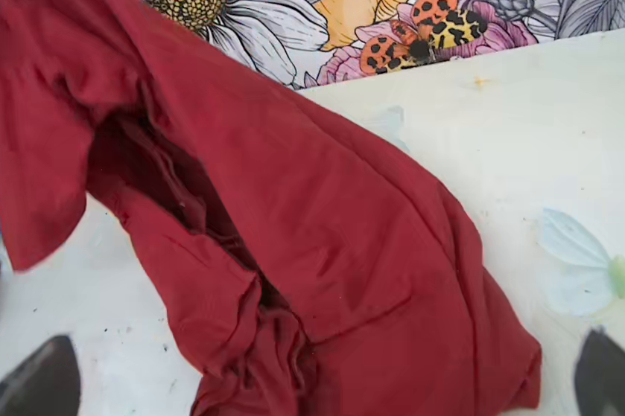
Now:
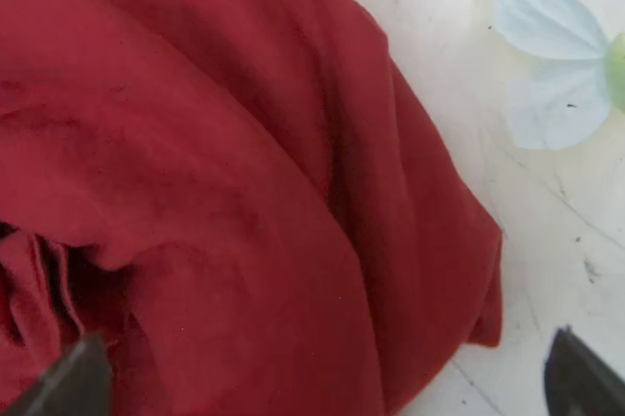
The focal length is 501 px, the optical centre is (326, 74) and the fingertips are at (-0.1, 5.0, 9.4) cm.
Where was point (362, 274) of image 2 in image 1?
[471, 329]
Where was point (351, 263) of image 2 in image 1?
[467, 319]
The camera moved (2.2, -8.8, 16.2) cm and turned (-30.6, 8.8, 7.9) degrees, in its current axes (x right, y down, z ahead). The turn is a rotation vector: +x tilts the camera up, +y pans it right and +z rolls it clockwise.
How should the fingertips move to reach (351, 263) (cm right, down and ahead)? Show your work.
Same point in image 1: (467, 319)
Lens distortion: small
Without the rotation = (467, 319) rotated by (30.6, -8.8, -7.9) degrees = (387, 18)
Shift in y = 18 − 263 = -245 px
Pixels from centre = 18 − 74 = -56 px
Depth = (focal length × move down − pixels from centre × move ahead) ÷ shift = (501 × (-8.8) − (-56) × 16.2) ÷ (-245) = (-4408.8 − (-907.2)) ÷ (-245) = -3501.6 ÷ (-245) = 14.3 cm
Right of the camera ≈ 0.7 cm
Down from the camera ≈ 5.0 cm
From the fingertips = (right, down, depth) − fingertips = (0.7, 5.0, 14.3) − (-0.1, 5.0, 9.4) = (0.8, 0.0, 4.9) cm
Between the fingers? no
